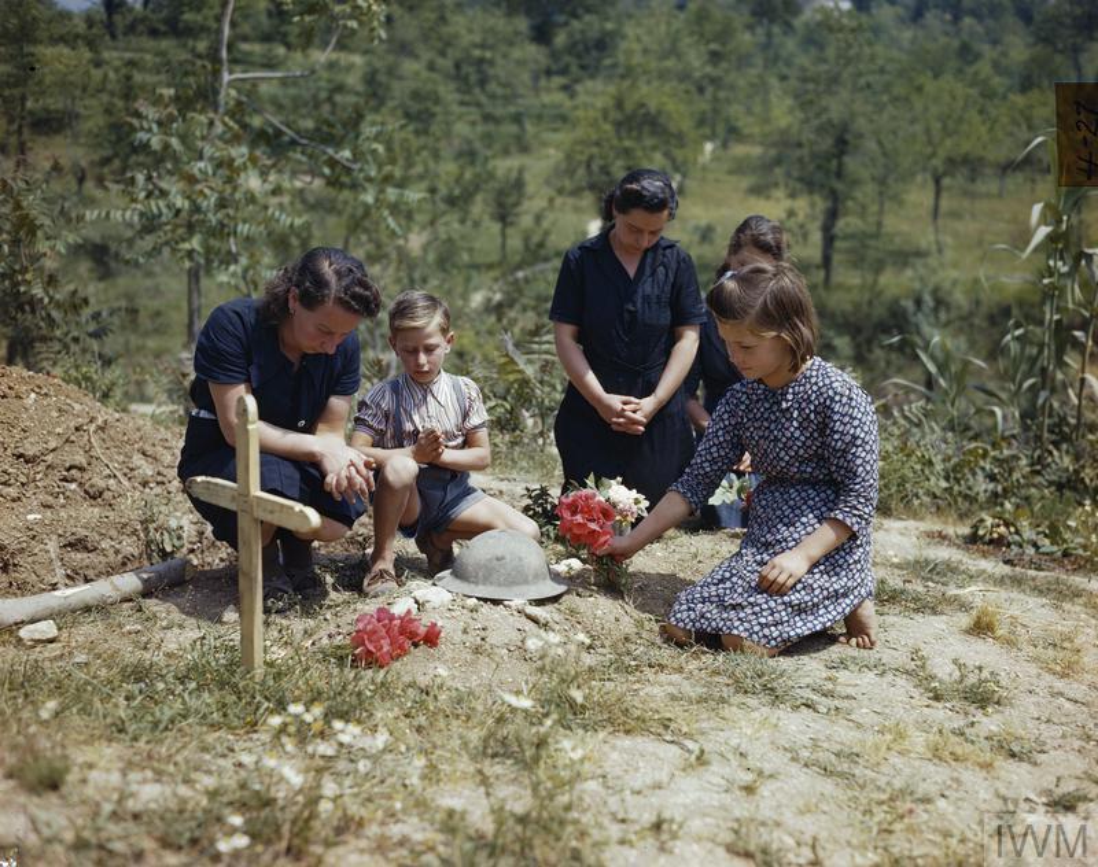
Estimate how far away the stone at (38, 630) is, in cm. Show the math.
Edges: (18, 636), (58, 628)
True size ~ 14.1 cm
Size in the image = sqrt((58 - 18)**2 + (636 - 628)**2) = 41 px
Focal length ~ 1100 px
Distance = focal length * true size / size in the image = 1100 * 14.1 / 41 = 378.3 cm
